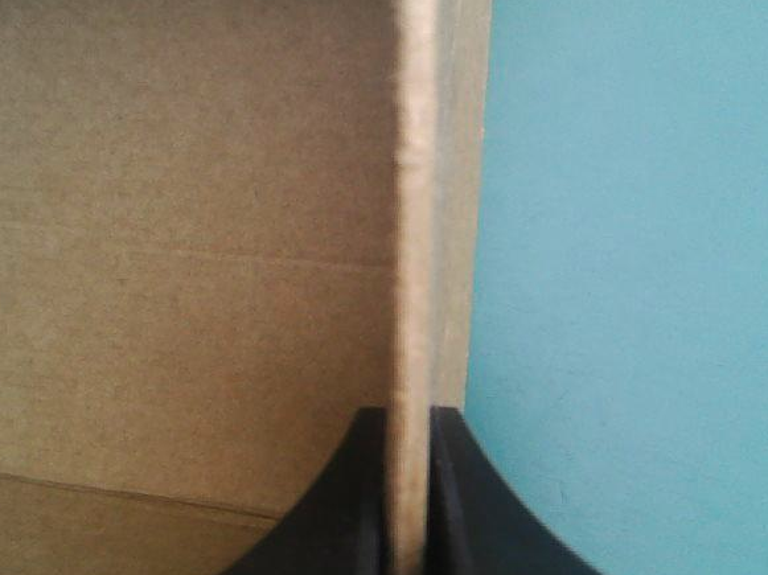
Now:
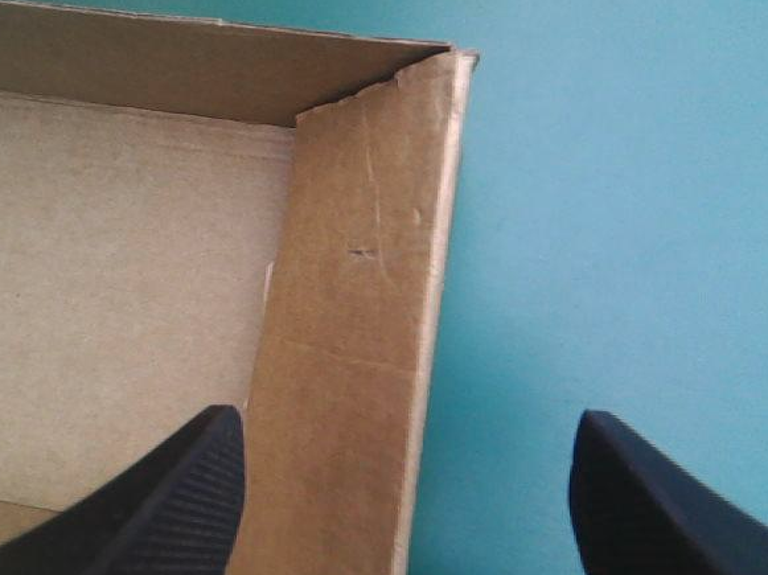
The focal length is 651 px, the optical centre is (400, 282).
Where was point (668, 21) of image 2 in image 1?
[710, 66]
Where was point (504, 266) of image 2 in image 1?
[549, 251]
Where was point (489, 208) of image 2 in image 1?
[542, 201]
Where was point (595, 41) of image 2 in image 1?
[647, 74]
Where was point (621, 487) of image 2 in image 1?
on the gripper
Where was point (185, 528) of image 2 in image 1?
on the gripper
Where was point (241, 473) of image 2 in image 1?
on the gripper
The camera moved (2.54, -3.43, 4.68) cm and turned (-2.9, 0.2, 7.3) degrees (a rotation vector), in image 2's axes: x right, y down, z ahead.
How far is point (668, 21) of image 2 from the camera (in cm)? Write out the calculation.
Same point in image 1: (710, 66)
Lens distortion: small
Corrected for the turn = (710, 66) rotated by (2.9, -0.2, -7.3) degrees = (681, -9)
Disparity in y = -9 - 21 = -30 px
Pixels from centre = -9 - 282 = -291 px
Depth = (focal length · move down - pixels from centre · move ahead) / disparity = (651 · (-3.43) - (-291) · 4.68) / (-30) = (-2232.93 - (-1361.88)) / (-30) = -871.05 / (-30) = 29.0 cm
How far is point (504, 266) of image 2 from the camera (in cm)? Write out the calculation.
Same point in image 1: (549, 251)
Lens distortion: small
Corrected for the turn = (549, 251) rotated by (2.9, -0.2, -7.3) degrees = (540, 199)
Disparity in y = 199 - 266 = -67 px
Pixels from centre = 199 - 282 = -83 px
Depth = (focal length · move down - pixels from centre · move ahead) / disparity = (651 · (-3.43) - (-83) · 4.68) / (-67) = (-2232.93 - (-388.44)) / (-67) = -1844.49 / (-67) = 27.5 cm
